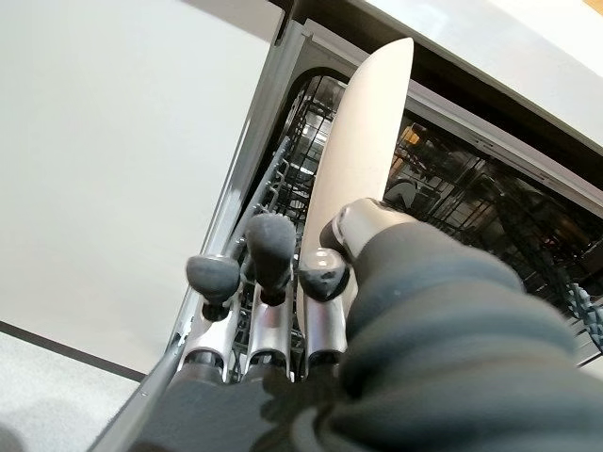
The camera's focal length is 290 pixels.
Give me the range from the camera to the point at (557, 88). Give it in inches.
8.8 inches
Compute the depth of the point at (171, 289) in camera coordinates. Give it in inches.
17.3 inches
Seen from the camera, which is farther off, the point at (563, 59) or the point at (146, 184)?
The point at (146, 184)
Less than 9 inches between the lens and the point at (33, 437)? Write 1 for yes and 0 for no.
0
